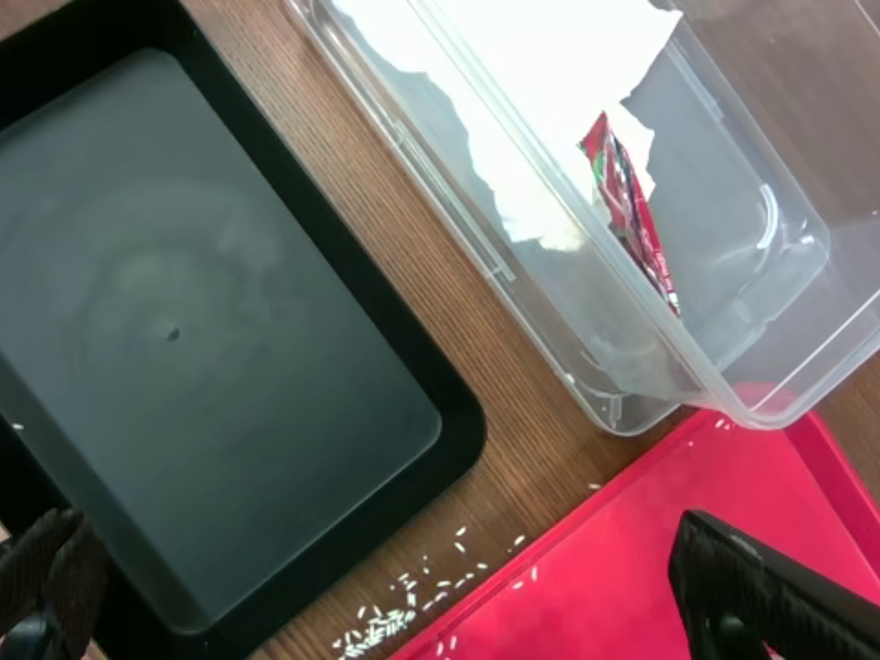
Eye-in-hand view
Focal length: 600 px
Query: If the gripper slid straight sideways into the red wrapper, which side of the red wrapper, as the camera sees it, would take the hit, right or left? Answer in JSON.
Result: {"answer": "left"}
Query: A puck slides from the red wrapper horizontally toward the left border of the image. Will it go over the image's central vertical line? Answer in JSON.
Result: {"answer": "yes"}
